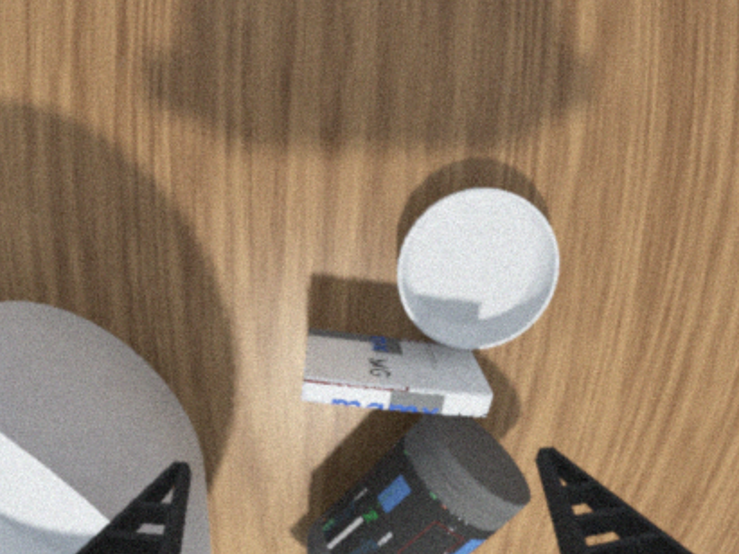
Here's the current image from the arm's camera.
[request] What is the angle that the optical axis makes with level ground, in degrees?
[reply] Roughly 71°.
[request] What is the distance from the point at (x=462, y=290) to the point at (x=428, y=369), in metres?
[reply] Roughly 0.035 metres.
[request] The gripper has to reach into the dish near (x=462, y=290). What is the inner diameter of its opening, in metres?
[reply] Roughly 0.058 metres.
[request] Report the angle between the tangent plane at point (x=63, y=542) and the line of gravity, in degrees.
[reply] Roughly 89°.
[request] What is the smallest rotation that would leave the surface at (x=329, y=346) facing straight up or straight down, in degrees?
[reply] Roughly 90°.
